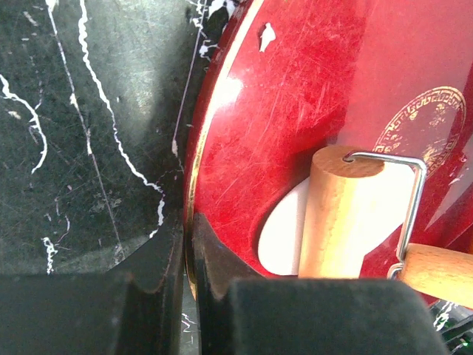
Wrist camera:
(1) The orange wooden handle near (465, 279) is on the left or the right of the end effector?
Solution: The lateral correction needed for the orange wooden handle near (465, 279) is to the right.
(2) What's the depth of the orange wooden handle near (465, 279) in this frame? I need it in inches.
Solution: The orange wooden handle near (465, 279) is at a depth of 5.4 inches.
